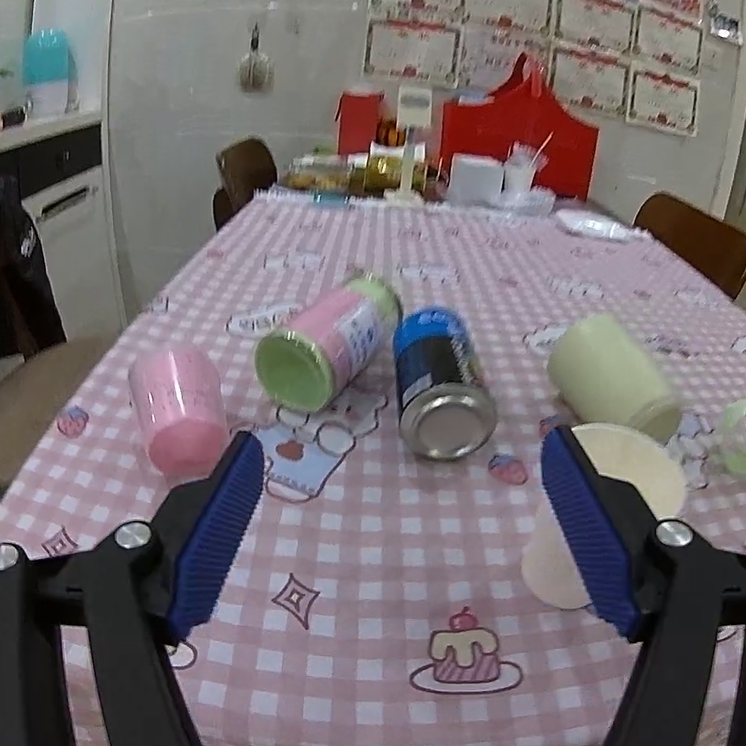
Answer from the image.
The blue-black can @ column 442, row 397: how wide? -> ~5.8 cm
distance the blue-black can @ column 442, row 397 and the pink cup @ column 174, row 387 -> ~17.0 cm
